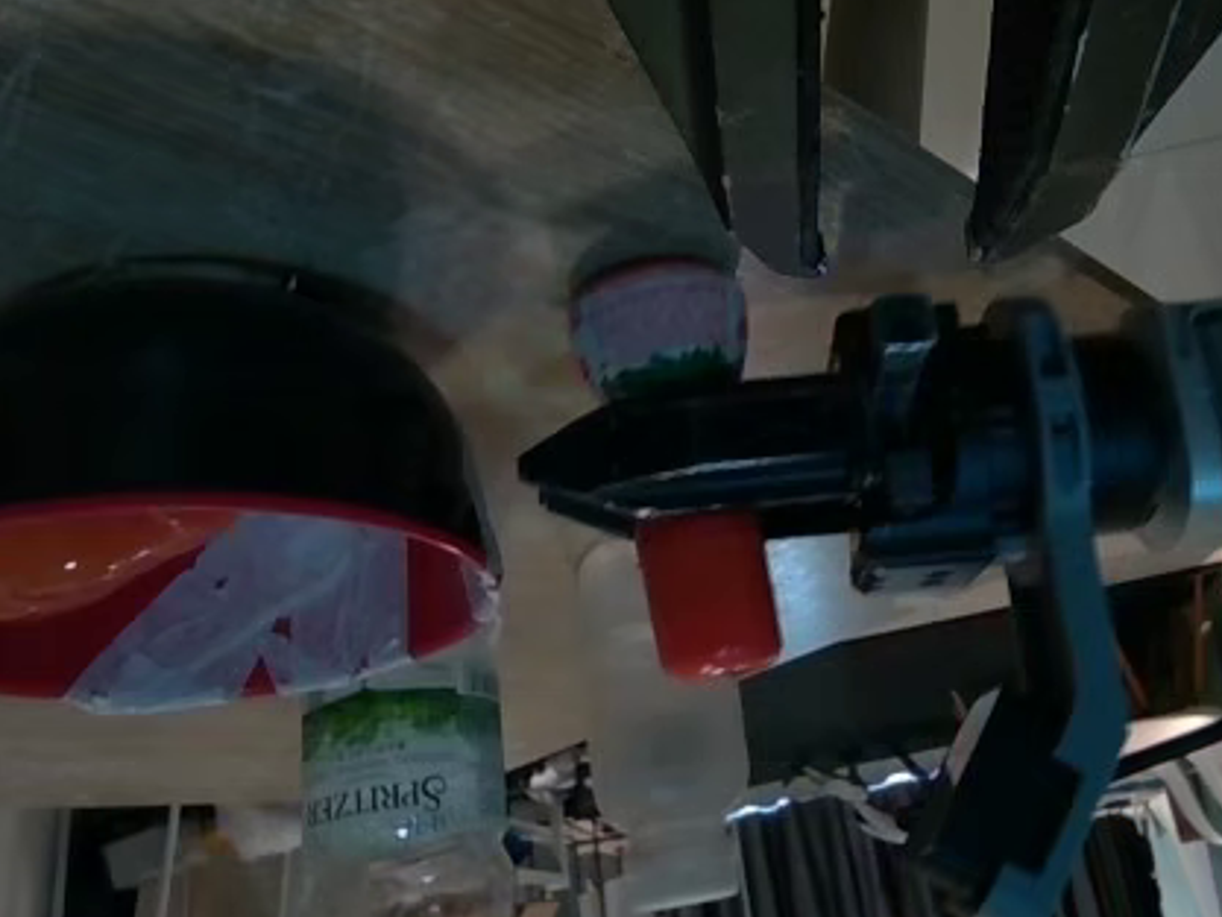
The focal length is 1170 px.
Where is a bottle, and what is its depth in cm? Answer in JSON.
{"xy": [402, 868], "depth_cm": 34.3}
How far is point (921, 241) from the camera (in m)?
0.282
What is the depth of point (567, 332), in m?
0.298
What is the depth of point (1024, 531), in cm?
25.0
